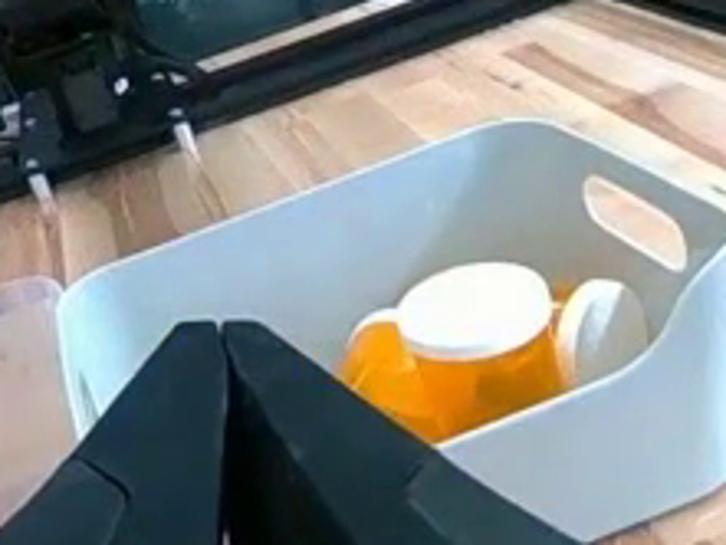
closer one? the spot at (211, 185) / the spot at (415, 454)
Answer: the spot at (415, 454)
Determine the distance from the spot at (441, 67) to the spot at (126, 178). Roughly is fine.
Answer: 23 centimeters
What distance is the spot at (126, 178) from the camera at? Roughly is fine.
Answer: 70 centimeters
Find out if the spot at (625, 80) is farther than 100 centimeters from the camera
Answer: no
